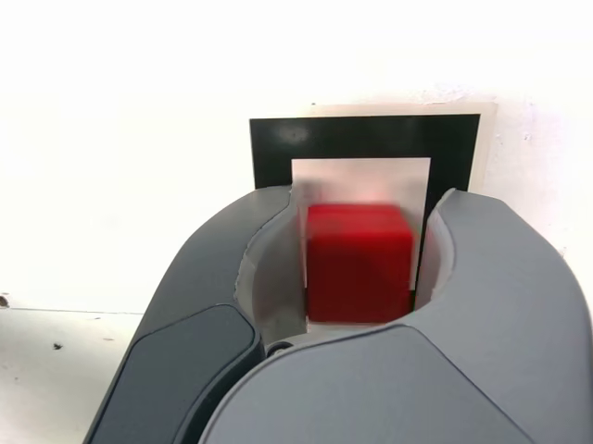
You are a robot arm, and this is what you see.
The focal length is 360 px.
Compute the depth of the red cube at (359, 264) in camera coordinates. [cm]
13.7 cm

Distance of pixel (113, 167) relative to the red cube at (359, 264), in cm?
12.6 cm

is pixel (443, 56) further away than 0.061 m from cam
yep

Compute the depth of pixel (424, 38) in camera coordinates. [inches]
5.5 in

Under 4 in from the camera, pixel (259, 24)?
nope

